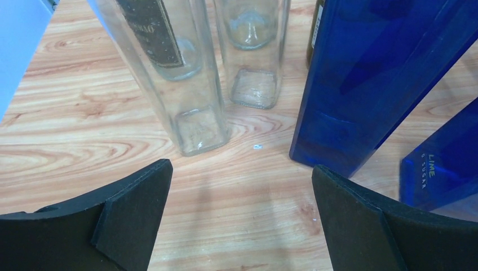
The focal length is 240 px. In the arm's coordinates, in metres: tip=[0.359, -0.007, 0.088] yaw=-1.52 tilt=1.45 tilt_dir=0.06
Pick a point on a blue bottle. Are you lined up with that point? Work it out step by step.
Blue bottle: at (392, 42)
Where the gripper would land if lowered straight down: (249, 206)
Error right in the picture ≈ 0.070 m
Error up in the picture ≈ 0.026 m
Picture right, in the arm's axes = (cos(yaw), sin(yaw)) = (cos(-1.52), sin(-1.52)) = (0.051, -0.999)
Picture up, in the arm's axes = (-sin(yaw), cos(yaw)) = (0.999, 0.051)
Move = error right × picture right + error up × picture up = 0.070 × (0.051, -0.999) + 0.026 × (0.999, 0.051) = (0.030, -0.069) m
New position = tip + move = (0.359, -0.007) + (0.030, -0.069) = (0.389, -0.076) m
Distance to move = √(0.030² + (-0.069)²) = 0.075 m
Lined up (within 0.02 m)? 0.075 ≥ 0.02, so no
